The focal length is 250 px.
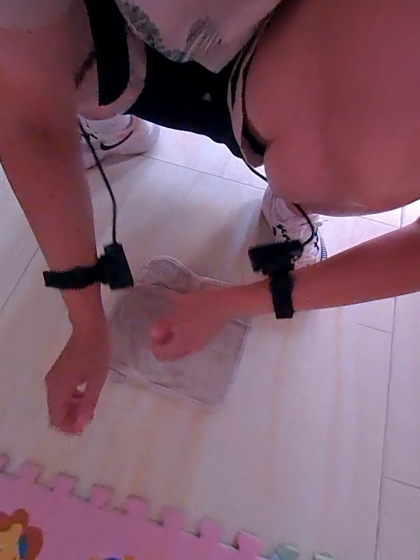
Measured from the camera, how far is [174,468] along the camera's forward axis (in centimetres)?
44.7

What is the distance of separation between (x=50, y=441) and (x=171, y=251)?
16.95 inches

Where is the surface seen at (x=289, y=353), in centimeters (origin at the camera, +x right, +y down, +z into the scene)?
(16.3, 15.0, 52.2)

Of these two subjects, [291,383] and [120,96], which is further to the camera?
[291,383]

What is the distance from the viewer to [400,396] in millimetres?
507

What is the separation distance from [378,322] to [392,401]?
0.513 ft

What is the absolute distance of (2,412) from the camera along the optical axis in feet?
1.546

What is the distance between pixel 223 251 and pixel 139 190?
27.7cm

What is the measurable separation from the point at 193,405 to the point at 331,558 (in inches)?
12.57

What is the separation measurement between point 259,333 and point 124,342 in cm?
27.6

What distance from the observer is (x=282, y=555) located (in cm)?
41.0

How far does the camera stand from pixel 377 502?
446mm

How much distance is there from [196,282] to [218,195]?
0.243 m

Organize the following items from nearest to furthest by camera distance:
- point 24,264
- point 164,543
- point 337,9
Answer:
point 337,9 < point 164,543 < point 24,264

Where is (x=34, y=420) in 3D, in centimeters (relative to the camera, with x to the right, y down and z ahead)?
(-32.3, 25.9, 46.8)

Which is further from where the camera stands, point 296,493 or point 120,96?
point 296,493

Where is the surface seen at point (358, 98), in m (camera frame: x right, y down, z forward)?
(0.079, -0.097, 0.136)

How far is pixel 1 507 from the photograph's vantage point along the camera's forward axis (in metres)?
0.425

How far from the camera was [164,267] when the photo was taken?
57.1 cm

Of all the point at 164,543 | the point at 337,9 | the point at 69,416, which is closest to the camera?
the point at 337,9

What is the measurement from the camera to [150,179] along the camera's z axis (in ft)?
2.212

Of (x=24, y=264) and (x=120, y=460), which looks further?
(x=24, y=264)

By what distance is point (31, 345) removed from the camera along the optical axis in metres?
0.514
